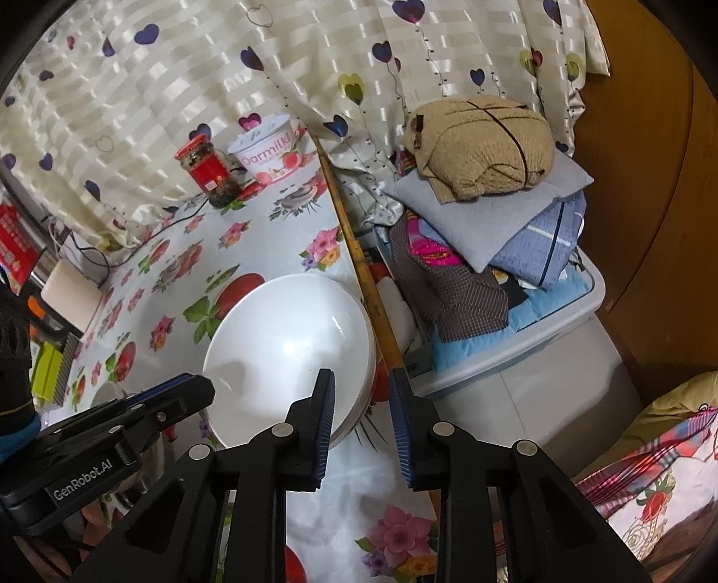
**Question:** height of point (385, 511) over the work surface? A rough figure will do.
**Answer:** 0.00 metres

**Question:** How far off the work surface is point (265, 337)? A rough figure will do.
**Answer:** 0.04 metres

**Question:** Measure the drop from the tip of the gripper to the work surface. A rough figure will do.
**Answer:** 0.05 metres

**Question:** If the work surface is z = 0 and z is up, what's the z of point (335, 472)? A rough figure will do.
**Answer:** 0.00 metres

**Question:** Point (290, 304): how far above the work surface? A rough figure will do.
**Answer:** 0.05 metres

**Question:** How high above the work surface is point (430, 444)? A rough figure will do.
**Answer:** 0.08 metres

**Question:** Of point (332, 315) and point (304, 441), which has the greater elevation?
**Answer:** point (304, 441)

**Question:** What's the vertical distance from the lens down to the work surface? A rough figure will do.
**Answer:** 0.17 metres

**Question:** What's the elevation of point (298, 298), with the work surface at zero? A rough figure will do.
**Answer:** 0.05 metres

